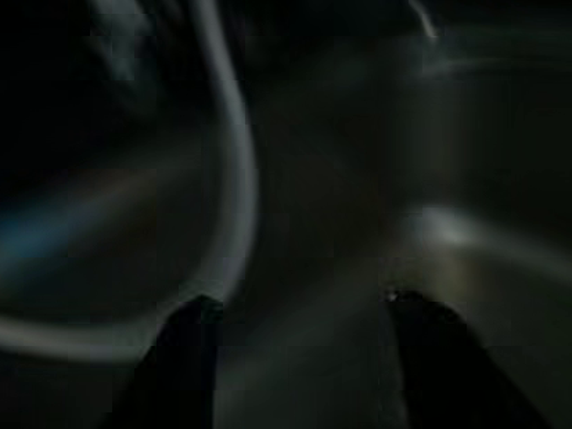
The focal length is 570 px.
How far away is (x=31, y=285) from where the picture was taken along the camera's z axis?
31.8cm

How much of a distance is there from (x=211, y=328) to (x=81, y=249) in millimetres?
267

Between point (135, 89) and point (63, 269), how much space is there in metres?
0.128

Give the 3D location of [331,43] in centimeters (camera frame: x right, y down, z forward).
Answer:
(3.6, -13.5, 45.4)

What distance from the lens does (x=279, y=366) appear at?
429 millimetres

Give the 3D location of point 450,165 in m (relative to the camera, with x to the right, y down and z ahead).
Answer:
(0.141, -0.042, 0.495)

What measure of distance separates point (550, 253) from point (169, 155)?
1.043 feet

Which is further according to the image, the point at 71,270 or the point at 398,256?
the point at 398,256

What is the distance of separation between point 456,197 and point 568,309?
128 millimetres

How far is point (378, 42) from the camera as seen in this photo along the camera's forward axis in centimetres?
46.2

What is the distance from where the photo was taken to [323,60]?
0.437 metres

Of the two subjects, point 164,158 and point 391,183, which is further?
point 391,183

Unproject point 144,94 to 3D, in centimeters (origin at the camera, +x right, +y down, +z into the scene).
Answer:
(-9.4, -7.9, 37.3)

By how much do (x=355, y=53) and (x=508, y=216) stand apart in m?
0.189

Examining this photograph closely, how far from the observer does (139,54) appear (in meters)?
0.372

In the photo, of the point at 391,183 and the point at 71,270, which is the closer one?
the point at 71,270

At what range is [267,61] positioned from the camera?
417 millimetres

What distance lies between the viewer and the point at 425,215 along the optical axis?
528 mm

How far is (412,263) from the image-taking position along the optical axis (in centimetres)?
51.8

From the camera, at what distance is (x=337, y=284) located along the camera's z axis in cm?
49.1

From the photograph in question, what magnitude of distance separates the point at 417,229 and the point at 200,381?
0.469m
